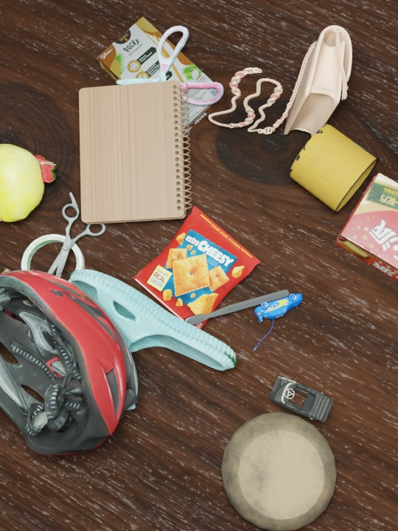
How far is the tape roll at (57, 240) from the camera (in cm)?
103.9
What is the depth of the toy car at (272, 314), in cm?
99.4
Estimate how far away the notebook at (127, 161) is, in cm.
103.2
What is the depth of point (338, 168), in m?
0.96
